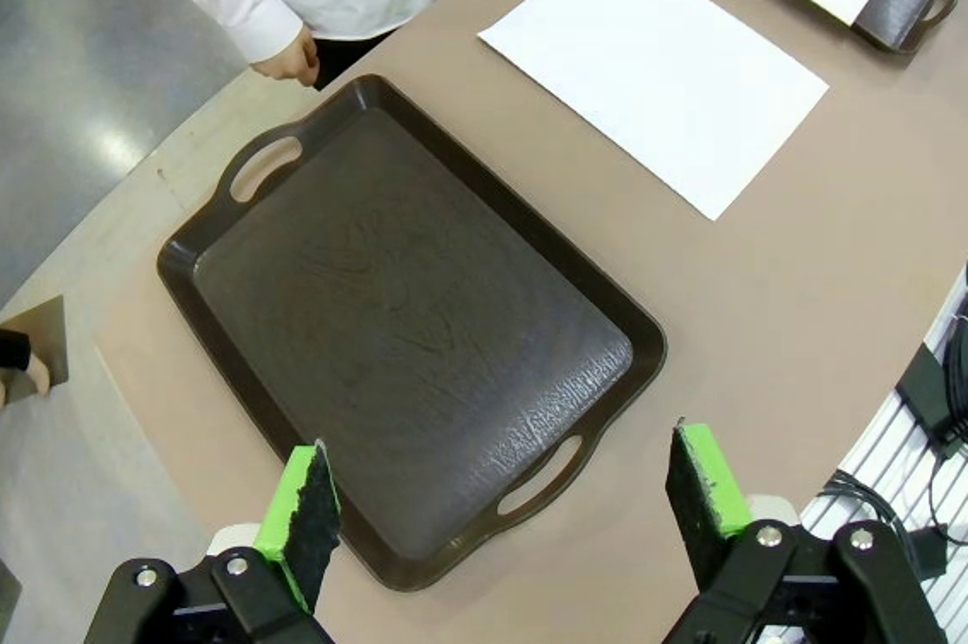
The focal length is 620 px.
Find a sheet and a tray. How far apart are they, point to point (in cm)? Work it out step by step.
Sheet: pixel (662, 69), depth ≈ 57.2 cm
Tray: pixel (385, 306), depth ≈ 52.2 cm
Difference in the image plane ≈ 34.7 cm
Depth difference = 57.2 - 52.2 = 5.0 cm
Total distance = sqrt(difference in the image plane^2 + depth difference^2) = sqrt(34.7^2 + 5.0^2) = 35.1 cm
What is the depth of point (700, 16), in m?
0.590
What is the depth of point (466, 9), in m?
0.633
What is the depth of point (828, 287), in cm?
47.5
